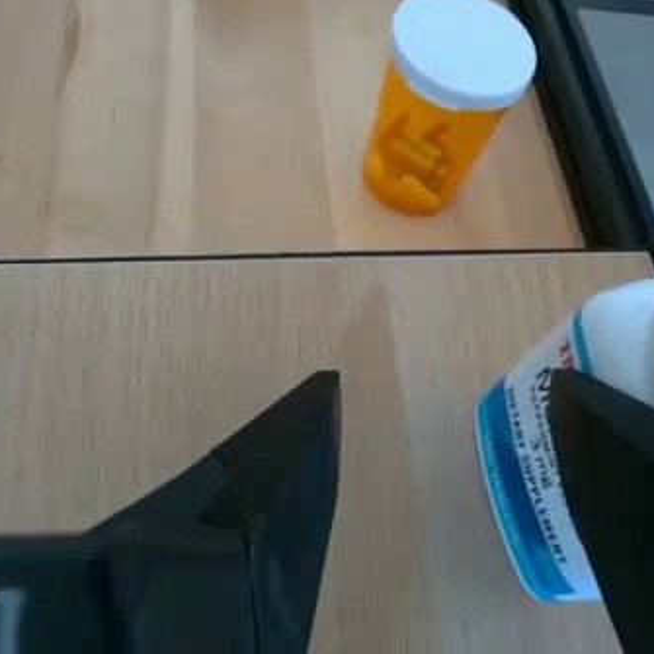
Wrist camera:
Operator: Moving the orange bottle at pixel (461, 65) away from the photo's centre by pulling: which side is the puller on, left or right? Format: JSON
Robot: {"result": "right"}
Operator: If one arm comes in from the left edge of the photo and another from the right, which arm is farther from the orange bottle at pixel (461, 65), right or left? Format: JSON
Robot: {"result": "left"}
